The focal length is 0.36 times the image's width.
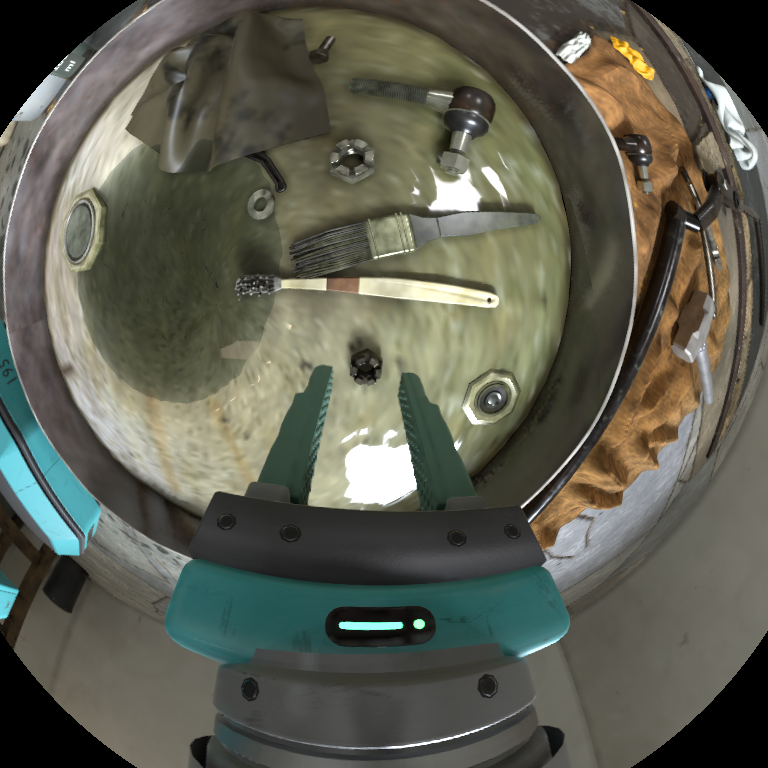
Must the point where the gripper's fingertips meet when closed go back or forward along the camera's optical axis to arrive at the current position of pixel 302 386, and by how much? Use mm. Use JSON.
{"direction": "forward", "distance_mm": 35}

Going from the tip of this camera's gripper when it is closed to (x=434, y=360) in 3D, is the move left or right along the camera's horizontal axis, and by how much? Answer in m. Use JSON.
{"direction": "right", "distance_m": 0.048}

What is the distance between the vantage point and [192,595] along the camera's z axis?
0.031 m

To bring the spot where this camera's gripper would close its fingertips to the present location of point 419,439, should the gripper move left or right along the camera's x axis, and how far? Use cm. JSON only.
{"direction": "right", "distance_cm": 2.5}

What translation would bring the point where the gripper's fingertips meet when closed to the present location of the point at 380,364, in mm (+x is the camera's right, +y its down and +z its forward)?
(9, -12, 22)

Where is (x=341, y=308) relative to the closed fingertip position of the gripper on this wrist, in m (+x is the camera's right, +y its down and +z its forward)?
(-0.018, -0.049, 0.012)

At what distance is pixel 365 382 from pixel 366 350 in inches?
0.90

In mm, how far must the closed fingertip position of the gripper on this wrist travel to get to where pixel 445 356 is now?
68

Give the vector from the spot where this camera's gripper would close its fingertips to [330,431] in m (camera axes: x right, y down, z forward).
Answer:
(-0.033, 0.041, 0.055)

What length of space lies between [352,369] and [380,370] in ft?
0.062

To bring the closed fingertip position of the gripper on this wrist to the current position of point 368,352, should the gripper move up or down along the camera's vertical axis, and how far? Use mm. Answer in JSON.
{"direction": "up", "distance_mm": 20}

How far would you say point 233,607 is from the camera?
0.032 metres

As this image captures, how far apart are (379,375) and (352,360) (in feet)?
0.069

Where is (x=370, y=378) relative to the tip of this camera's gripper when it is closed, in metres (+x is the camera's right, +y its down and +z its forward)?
(0.002, -0.002, 0.022)

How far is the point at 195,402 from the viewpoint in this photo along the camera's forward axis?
20.6 centimetres

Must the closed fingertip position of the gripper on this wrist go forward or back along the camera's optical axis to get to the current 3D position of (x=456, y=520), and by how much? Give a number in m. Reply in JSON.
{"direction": "back", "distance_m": 0.109}

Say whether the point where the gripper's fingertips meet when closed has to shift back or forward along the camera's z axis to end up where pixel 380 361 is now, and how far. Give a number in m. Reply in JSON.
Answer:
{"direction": "forward", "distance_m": 0.021}

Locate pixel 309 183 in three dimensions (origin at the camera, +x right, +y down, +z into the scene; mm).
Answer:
(-48, -129, 140)

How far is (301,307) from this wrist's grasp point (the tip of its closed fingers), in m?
0.069

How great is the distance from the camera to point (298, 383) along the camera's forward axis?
0.663ft
